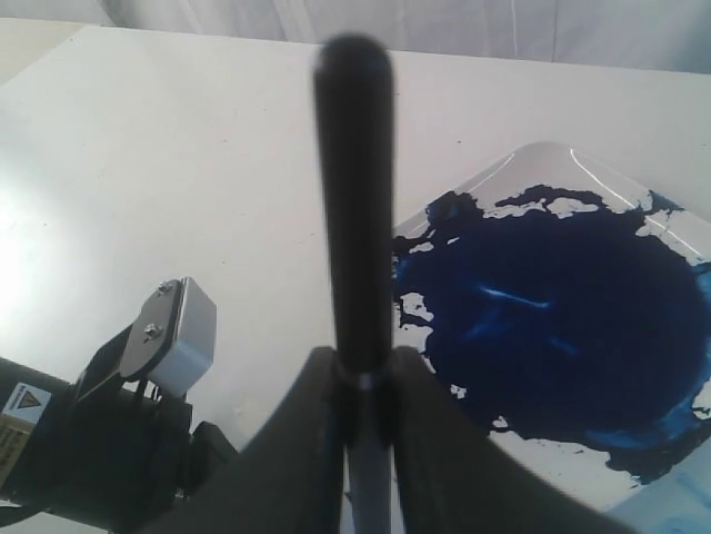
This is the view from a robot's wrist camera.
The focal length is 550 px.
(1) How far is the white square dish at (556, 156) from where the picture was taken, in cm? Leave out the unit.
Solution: 45.7
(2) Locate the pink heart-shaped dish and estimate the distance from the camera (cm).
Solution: Pink heart-shaped dish not visible
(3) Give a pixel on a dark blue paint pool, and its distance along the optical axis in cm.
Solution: (556, 323), 37.1 centimeters
